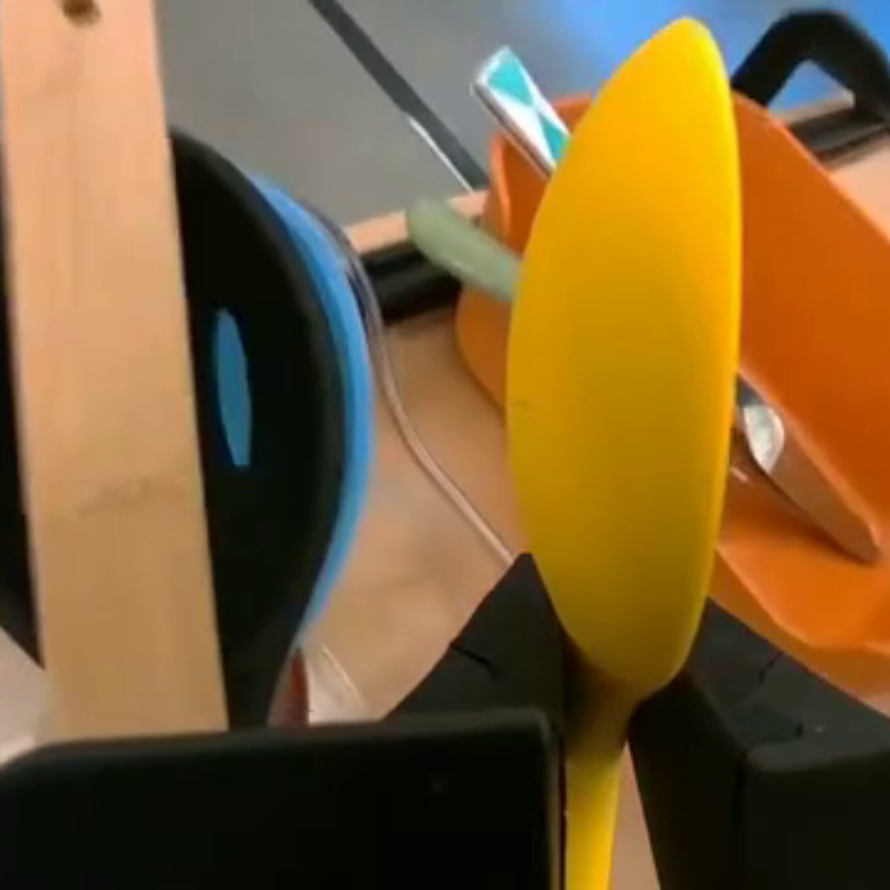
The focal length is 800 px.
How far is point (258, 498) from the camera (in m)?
0.123
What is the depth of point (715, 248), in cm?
6.2
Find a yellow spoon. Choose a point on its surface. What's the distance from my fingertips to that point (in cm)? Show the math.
Where the fingertips would meet: pixel (611, 592), depth ≈ 11.0 cm
Yellow spoon: pixel (626, 300), depth ≈ 6.4 cm
Forward = object depth - fingertip depth = 6.4 - 11.0 = -4.6 cm
Right of the fingertips ≈ -0.3 cm
Down from the fingertips ≈ -3.1 cm
Straight-line distance = √(forward² + right² + down²) = √((-4.6)² + (-0.3)² + (-3.1)²) = 5.6 cm
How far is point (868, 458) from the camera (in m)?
0.316
